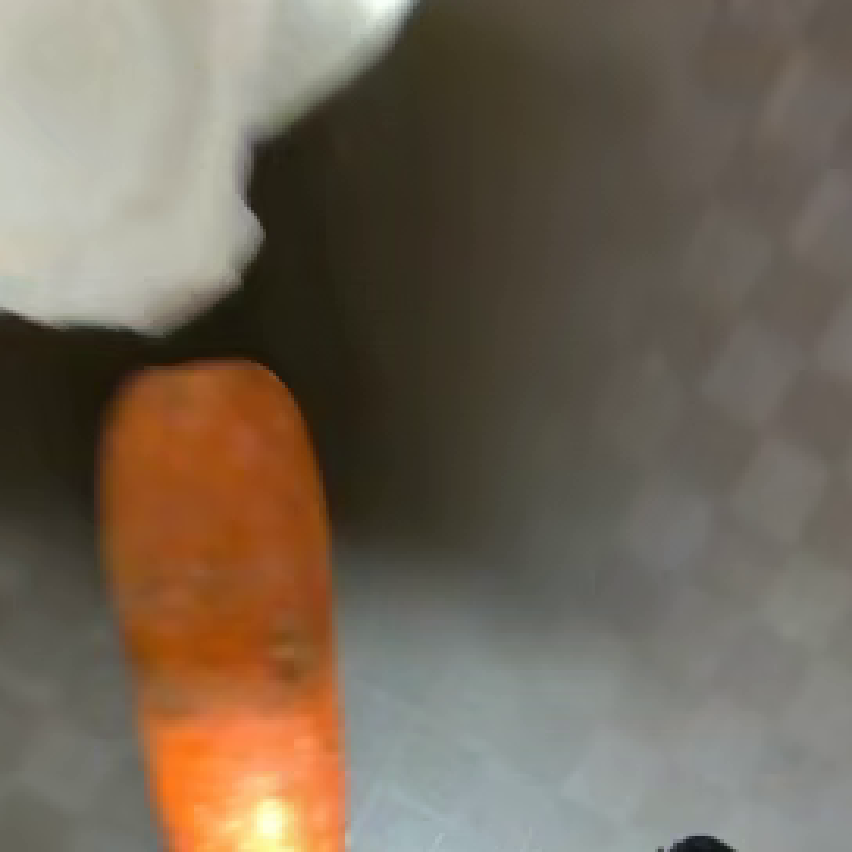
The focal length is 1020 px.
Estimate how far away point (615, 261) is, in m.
0.147
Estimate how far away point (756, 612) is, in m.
0.153
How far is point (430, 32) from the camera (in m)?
0.143
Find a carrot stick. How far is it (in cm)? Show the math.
Pixel: (214, 521)
Opposite edges: (144, 745), (340, 717)
Span in the image = sqrt((340 - 144)^2 + (745 - 717)^2) = 198 px
Real span: about 2.5 cm
Depth = focal length * real span / span in the image = 1020 * 2.5 / 198 = 12.9 cm
